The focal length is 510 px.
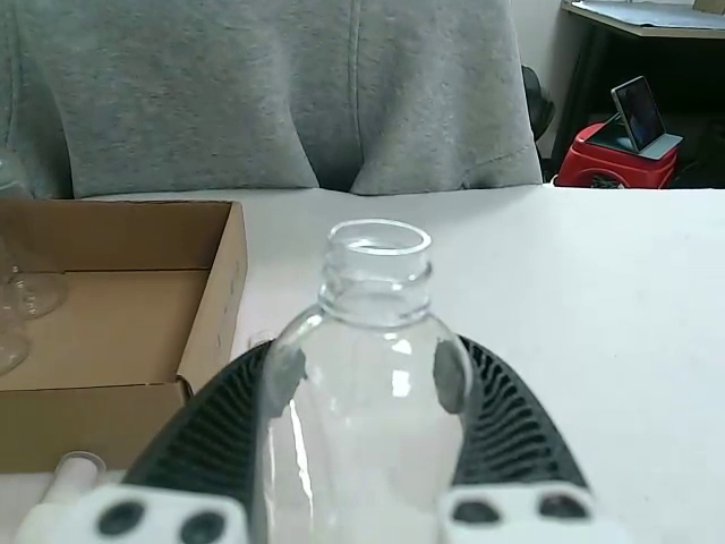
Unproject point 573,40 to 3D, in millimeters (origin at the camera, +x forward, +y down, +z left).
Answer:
(1860, -842, -727)

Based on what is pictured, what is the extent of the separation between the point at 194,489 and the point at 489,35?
0.490 meters

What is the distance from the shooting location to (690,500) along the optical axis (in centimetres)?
26.2

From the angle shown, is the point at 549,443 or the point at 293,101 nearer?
the point at 549,443

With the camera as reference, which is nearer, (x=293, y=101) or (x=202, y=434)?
(x=202, y=434)

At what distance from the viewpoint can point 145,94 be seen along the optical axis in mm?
451

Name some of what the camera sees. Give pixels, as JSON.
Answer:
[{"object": "box", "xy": [126, 295]}]

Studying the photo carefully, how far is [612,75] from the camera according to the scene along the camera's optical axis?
180.1 cm

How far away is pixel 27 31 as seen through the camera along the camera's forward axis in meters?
0.399

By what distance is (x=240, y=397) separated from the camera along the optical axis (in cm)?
10.5

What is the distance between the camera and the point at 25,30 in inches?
15.65

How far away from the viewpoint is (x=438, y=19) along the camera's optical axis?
0.459 m

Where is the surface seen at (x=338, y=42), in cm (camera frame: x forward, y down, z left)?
(45.3, -20.3, 3.1)

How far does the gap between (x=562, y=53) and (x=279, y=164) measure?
1.726 meters

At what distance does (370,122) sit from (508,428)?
458 millimetres

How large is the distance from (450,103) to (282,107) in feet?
0.542

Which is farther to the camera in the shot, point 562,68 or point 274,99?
point 562,68

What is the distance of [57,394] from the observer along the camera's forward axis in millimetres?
230
